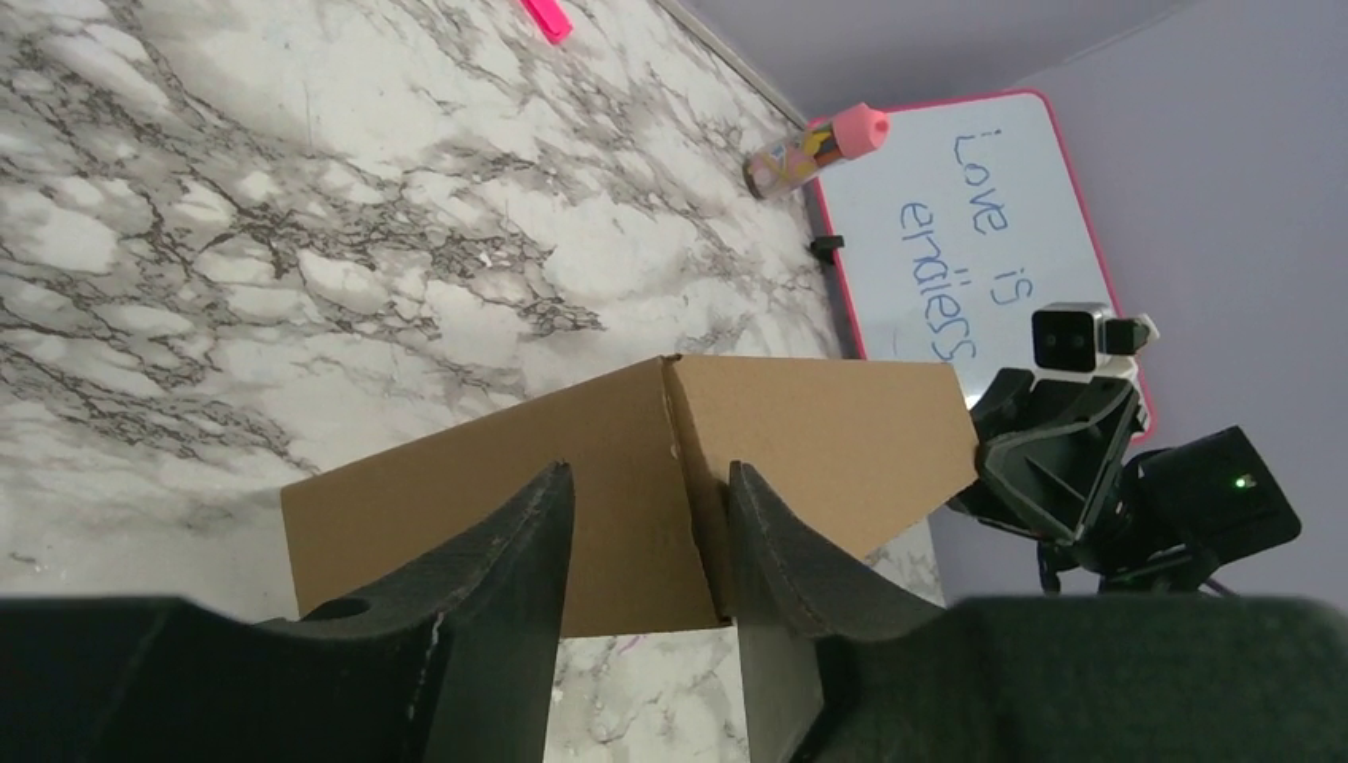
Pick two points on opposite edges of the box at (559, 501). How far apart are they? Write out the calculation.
Physical span ≈ 28.9 cm
Edges: (285, 523), (973, 470)
Span in pixels = √((973 − 285)² + (523 − 470)²) = 690 px
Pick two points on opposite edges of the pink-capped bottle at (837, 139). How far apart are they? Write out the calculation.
Physical span ≈ 13.5 cm
Edges: (747, 183), (887, 116)
Span in pixels = √((887 − 747)² + (183 − 116)²) = 155 px
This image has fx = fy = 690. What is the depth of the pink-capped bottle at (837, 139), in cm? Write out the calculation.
Distance = focal length × physical span / span in pixels = 690 × 13.5 / 155 = 60.1 cm
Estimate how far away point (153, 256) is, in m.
0.24
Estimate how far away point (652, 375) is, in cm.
15.9
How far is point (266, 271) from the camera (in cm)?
26.8
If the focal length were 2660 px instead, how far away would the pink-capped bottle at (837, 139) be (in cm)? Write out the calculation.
Distance = focal length × physical span / span in pixels = 2660 × 13.5 / 155 = 231.7 cm
